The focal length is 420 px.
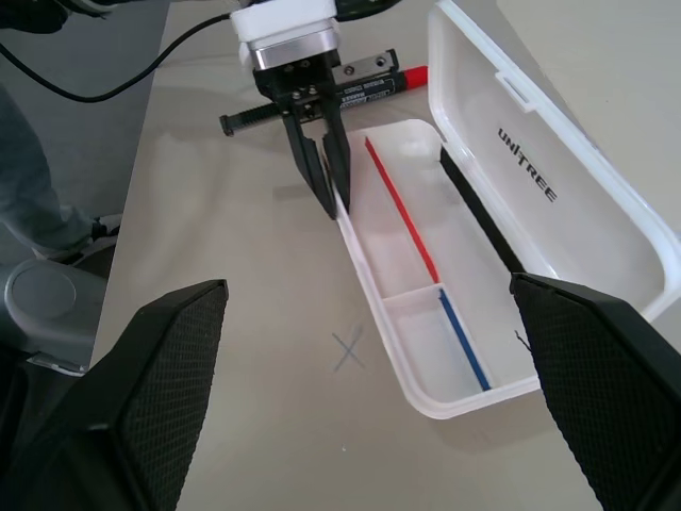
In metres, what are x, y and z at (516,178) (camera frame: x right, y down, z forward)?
(0.106, -0.045, 0.244)

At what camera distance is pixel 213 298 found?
9.5 centimetres

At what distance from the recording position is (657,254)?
16.5cm

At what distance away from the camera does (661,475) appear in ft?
0.198

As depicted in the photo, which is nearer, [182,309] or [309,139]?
[182,309]

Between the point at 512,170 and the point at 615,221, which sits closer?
the point at 615,221

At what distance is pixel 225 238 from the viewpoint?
295 mm

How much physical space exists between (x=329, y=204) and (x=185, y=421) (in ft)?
0.711

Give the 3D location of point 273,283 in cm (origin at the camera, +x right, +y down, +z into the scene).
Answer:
(-3.9, 1.8, 27.2)

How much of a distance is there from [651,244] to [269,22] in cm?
20.0

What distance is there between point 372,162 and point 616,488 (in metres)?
0.280

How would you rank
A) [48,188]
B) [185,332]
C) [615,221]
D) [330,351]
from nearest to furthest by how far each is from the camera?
[185,332] < [615,221] < [330,351] < [48,188]

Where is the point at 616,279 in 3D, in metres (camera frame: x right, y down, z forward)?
(0.128, 0.011, 0.189)

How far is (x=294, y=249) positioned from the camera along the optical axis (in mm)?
285

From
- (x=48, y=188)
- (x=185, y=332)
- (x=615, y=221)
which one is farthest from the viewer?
(x=48, y=188)

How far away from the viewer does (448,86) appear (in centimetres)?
28.9

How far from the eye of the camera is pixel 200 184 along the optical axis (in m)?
0.325

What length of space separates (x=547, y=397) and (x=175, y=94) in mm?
399

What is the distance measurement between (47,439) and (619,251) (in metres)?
0.211

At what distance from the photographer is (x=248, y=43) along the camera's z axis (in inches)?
8.64

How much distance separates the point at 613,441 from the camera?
0.066m

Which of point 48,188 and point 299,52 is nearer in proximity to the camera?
point 299,52

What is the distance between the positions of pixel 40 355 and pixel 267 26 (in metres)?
0.386
